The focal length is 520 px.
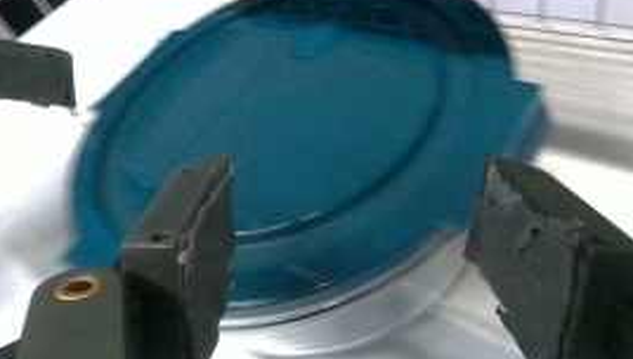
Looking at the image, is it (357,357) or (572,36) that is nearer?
(357,357)

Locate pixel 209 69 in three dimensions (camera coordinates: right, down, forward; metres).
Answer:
(-0.043, -0.043, 0.202)

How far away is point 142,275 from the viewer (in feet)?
0.23

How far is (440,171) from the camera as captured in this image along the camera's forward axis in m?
0.14

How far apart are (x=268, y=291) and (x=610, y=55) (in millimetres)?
193

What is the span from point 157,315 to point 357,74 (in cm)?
12.5

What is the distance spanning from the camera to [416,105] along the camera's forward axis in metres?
0.16

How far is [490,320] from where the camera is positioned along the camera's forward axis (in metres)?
0.18

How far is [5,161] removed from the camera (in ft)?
1.14

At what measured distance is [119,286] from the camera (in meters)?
0.07

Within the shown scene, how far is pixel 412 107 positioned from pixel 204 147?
72 mm

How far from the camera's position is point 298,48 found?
7.66 inches

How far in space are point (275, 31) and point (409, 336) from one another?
128mm

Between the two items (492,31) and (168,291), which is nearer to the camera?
(168,291)

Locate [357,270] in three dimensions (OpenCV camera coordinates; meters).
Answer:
(0.010, 0.023, 0.131)

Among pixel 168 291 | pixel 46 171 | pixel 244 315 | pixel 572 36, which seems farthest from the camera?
pixel 46 171

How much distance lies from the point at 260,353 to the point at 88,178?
93 mm

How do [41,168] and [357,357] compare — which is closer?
[357,357]

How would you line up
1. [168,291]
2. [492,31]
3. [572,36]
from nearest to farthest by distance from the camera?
1. [168,291]
2. [492,31]
3. [572,36]

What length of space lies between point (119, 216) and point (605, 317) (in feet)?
0.45

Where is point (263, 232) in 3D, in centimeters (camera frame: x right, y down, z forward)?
(-1.5, 1.5, 14.3)

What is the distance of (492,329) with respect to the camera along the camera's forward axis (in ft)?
0.59

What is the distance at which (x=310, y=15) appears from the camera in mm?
205
